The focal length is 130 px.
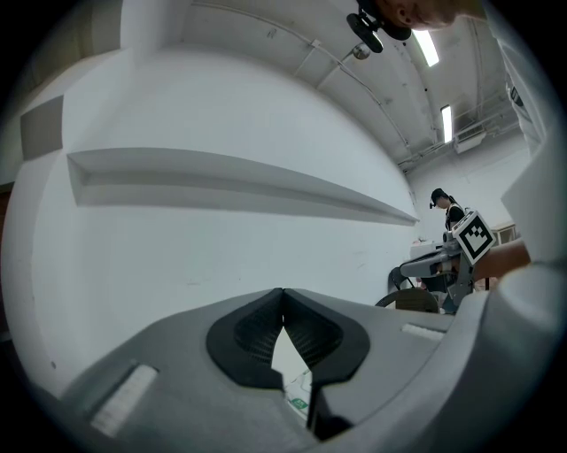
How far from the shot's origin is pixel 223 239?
0.52 m

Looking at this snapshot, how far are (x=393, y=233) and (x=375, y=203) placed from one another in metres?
0.84

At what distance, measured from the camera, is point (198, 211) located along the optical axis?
49.0 cm

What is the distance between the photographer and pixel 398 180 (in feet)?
6.99

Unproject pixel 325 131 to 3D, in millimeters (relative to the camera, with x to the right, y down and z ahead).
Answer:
(336, -745, 907)

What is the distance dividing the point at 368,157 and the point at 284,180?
137.0 centimetres

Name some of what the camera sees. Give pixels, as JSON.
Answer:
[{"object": "pack", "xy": [299, 396]}]

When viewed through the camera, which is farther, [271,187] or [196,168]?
[271,187]

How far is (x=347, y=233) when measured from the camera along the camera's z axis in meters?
0.95

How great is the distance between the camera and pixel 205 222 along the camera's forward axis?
49.3cm

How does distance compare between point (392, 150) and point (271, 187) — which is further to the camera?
point (392, 150)

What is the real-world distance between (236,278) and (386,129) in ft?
11.08

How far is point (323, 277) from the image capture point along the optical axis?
726 millimetres

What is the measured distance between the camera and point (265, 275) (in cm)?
56.4

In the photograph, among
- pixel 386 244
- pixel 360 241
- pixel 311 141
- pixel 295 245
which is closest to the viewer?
pixel 295 245

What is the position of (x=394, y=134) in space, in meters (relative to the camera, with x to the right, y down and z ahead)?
(2.329, -1.909, 1.979)

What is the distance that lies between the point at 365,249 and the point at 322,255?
1.820 ft

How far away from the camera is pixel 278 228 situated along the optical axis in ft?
2.16
